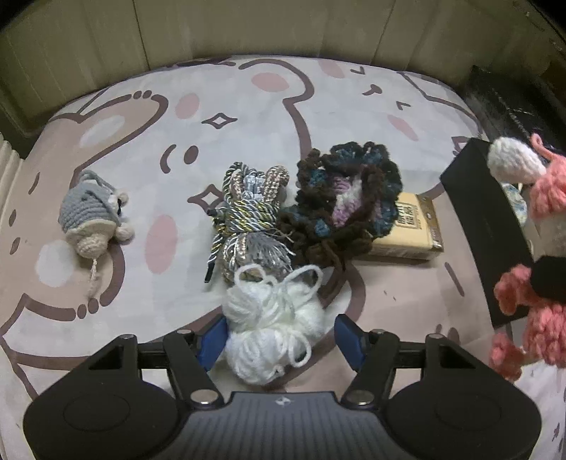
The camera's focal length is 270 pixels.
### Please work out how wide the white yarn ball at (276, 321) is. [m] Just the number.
0.051

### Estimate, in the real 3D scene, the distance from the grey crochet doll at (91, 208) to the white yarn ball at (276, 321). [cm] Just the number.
15.9

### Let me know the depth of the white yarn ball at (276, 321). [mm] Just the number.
132

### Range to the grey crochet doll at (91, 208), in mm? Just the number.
158

